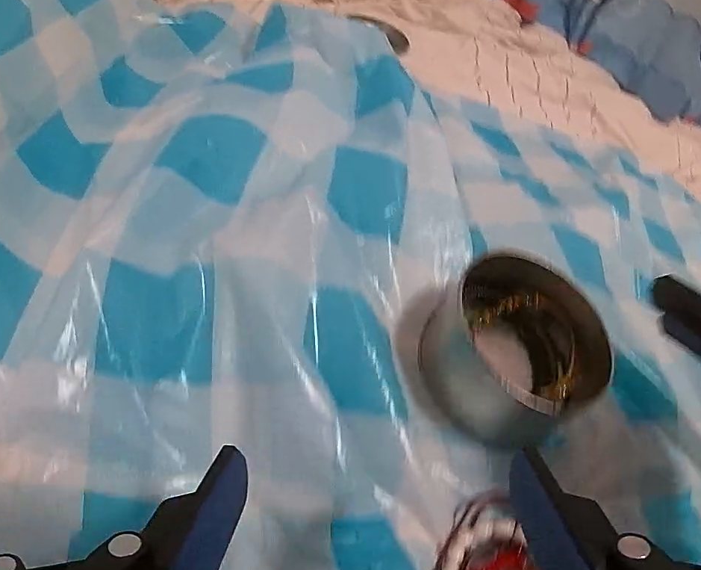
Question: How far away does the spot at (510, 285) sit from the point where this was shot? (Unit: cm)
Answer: About 26.1 centimeters.

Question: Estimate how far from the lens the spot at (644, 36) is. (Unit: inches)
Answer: 30.3 inches, roughly.

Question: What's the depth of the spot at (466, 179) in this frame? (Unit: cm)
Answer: 35.6 centimeters, roughly.

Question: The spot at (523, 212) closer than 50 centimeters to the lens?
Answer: yes

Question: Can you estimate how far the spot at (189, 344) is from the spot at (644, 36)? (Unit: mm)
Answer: Around 1098 millimeters, point to point.

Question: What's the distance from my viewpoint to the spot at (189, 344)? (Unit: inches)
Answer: 7.6 inches.

